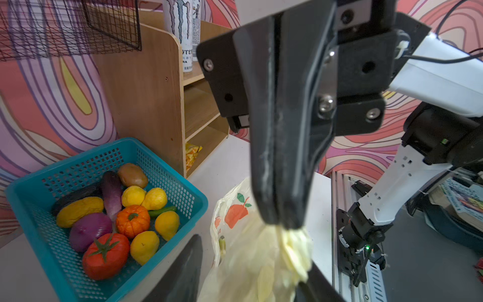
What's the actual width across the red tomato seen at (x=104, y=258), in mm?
75
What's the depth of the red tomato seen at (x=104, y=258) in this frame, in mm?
326
